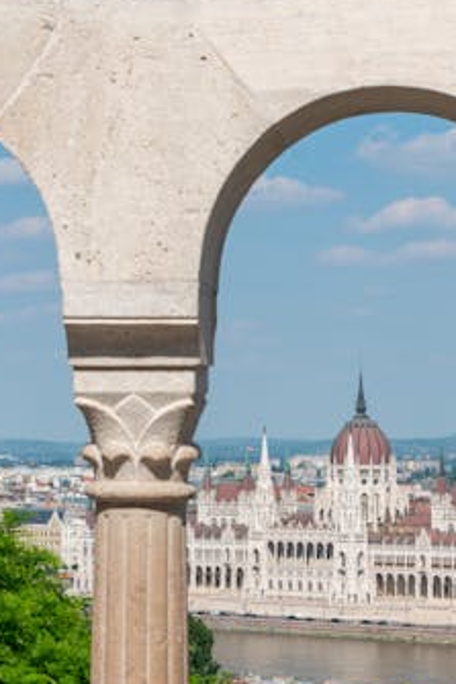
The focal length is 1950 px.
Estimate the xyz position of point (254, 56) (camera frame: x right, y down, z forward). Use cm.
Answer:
(8, -86, 586)

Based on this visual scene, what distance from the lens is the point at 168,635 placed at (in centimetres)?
586

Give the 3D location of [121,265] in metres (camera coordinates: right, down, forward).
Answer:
(-0.32, -0.23, 5.88)

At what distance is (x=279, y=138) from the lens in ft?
19.8

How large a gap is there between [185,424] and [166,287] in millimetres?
419

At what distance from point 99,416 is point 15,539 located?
49.7 ft

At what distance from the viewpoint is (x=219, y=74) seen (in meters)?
5.87

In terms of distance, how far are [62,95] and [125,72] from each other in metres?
0.20

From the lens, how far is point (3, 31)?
598 cm

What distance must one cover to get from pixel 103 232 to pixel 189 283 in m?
0.31

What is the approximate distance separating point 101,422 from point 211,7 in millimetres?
1298

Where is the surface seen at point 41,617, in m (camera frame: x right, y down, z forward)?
(-1.74, 2.57, 18.59)

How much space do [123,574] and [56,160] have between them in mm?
1255

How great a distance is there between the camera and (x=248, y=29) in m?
5.88

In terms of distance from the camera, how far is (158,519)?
586 cm

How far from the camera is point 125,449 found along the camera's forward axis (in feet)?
19.2

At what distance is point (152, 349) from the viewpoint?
19.3ft

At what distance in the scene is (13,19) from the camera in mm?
5983
